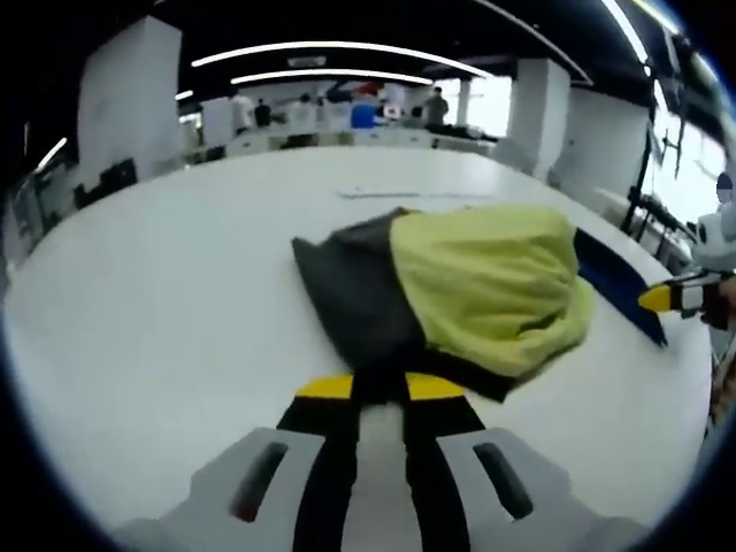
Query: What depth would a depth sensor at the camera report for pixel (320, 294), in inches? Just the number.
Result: 5.9
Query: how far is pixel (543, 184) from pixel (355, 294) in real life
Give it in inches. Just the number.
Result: 33.6
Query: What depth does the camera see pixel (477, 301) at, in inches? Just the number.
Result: 5.0
